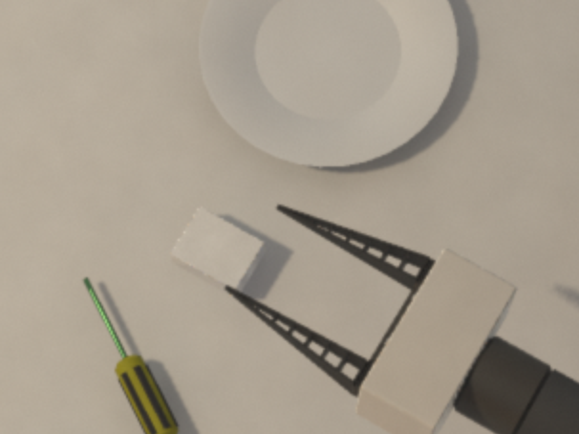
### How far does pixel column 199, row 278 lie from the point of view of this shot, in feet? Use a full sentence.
Relative to the camera, pixel column 199, row 278 sits at a depth of 5.3 feet.

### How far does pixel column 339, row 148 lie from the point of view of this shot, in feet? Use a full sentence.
Relative to the camera, pixel column 339, row 148 sits at a depth of 5.4 feet.

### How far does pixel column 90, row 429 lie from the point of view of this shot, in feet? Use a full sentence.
Relative to the camera, pixel column 90, row 429 sits at a depth of 5.2 feet.

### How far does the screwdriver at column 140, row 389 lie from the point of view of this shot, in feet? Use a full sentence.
Relative to the camera, the screwdriver at column 140, row 389 sits at a depth of 5.2 feet.

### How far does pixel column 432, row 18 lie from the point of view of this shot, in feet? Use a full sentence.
Relative to the camera, pixel column 432, row 18 sits at a depth of 5.5 feet.

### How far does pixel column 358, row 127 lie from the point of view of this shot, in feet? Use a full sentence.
Relative to the camera, pixel column 358, row 127 sits at a depth of 5.4 feet.

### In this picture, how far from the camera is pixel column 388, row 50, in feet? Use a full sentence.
In camera coordinates, pixel column 388, row 50 has a depth of 5.5 feet.

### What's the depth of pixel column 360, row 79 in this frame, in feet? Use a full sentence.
As far as I can tell, pixel column 360, row 79 is 5.5 feet from the camera.

